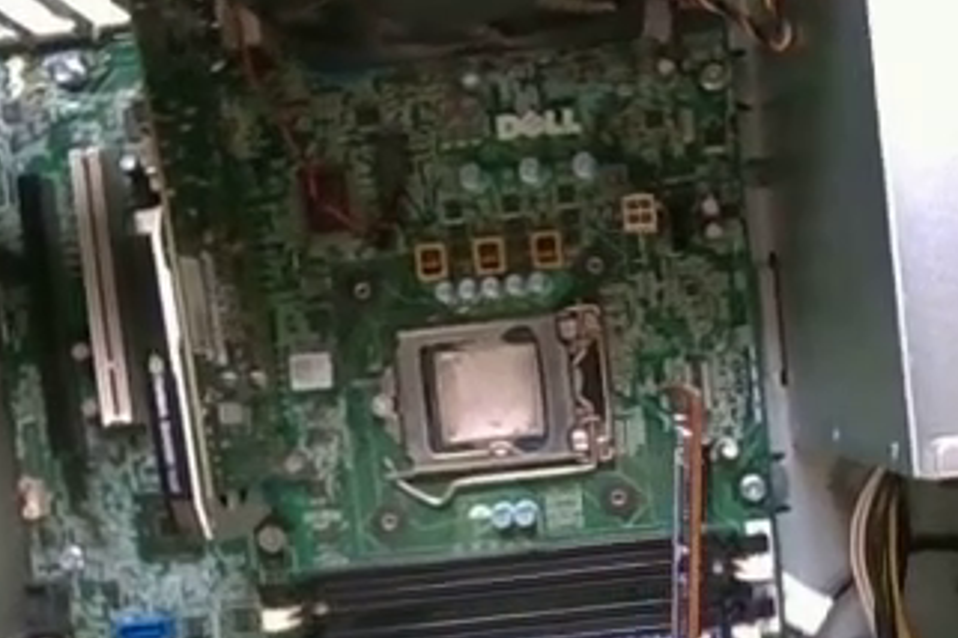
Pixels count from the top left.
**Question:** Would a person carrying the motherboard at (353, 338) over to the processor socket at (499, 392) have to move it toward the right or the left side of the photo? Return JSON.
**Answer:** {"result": "right"}

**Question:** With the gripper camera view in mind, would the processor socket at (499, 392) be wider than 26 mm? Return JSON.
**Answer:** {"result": true}

